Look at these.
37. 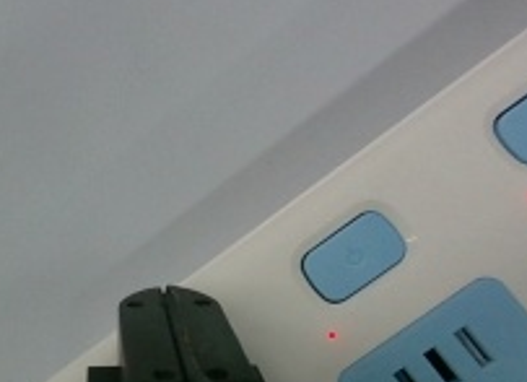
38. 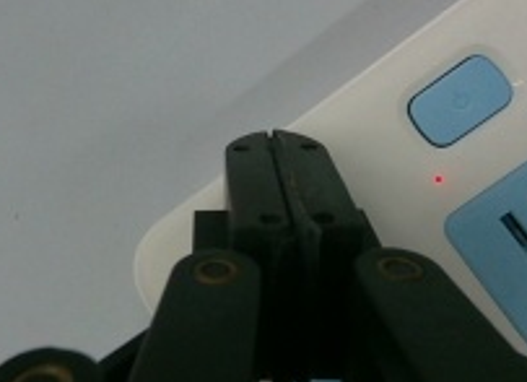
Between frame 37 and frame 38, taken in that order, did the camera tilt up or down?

Down

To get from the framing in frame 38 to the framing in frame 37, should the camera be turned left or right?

Right

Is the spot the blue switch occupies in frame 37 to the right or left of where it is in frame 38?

Left

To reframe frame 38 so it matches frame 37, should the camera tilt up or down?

Up

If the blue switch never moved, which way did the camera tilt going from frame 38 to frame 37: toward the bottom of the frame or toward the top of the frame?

Toward the top of the frame

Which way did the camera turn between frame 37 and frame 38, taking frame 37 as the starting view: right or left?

Left

